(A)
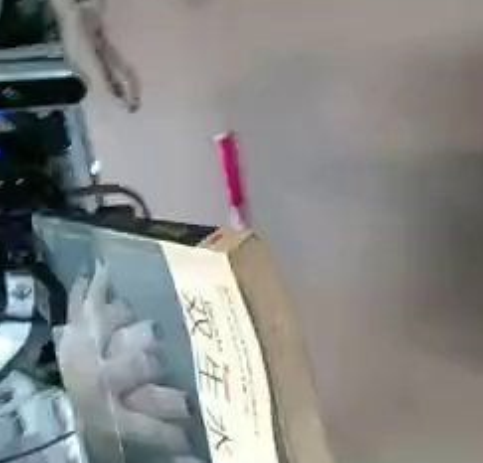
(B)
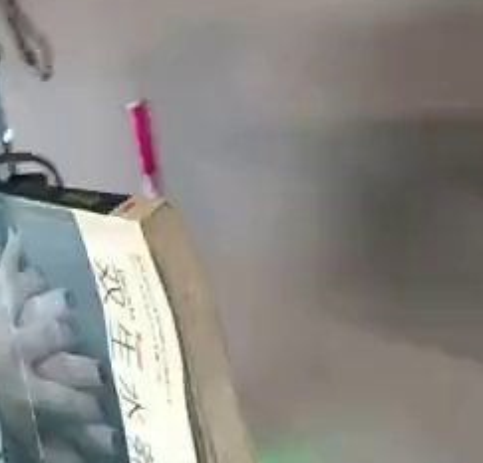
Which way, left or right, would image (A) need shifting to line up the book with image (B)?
Left.
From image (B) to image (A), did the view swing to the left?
Yes.
